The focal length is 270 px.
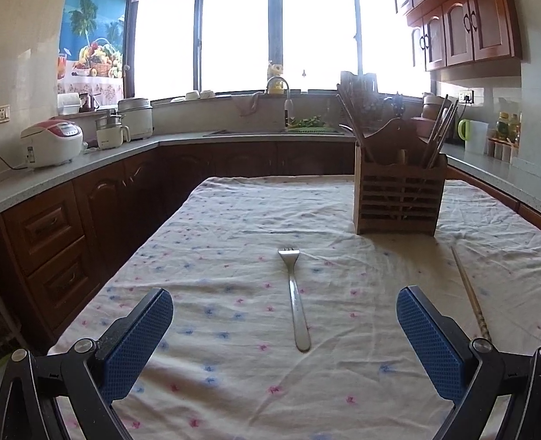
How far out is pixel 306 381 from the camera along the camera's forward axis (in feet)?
0.609

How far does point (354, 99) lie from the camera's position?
5.244 feet

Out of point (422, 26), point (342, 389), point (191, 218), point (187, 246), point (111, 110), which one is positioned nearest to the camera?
point (342, 389)

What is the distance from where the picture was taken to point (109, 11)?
146.0 centimetres

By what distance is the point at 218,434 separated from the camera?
14.2 centimetres

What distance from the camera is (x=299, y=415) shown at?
157 millimetres

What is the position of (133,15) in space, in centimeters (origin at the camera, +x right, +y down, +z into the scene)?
(-129.2, -184.9, 174.4)

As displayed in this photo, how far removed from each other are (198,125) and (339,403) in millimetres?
2078

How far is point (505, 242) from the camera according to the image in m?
0.349

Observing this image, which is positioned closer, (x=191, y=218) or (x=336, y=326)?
(x=336, y=326)

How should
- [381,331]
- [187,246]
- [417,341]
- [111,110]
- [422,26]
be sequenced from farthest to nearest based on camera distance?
[111,110], [422,26], [187,246], [381,331], [417,341]

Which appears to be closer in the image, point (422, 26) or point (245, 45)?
point (422, 26)

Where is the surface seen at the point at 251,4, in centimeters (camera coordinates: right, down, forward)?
(-17.5, -176.0, 172.2)

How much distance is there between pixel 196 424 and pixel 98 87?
2.290 metres

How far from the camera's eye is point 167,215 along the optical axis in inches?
65.44

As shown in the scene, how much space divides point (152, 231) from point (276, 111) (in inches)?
46.02

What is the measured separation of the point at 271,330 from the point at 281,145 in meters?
1.280

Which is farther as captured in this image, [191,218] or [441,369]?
[191,218]

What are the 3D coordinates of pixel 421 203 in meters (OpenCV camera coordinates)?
(0.241, -0.025, 0.388)

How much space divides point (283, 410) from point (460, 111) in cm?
200.9

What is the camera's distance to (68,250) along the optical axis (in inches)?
32.69

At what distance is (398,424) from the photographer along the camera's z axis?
0.136 m

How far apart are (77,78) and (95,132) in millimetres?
466
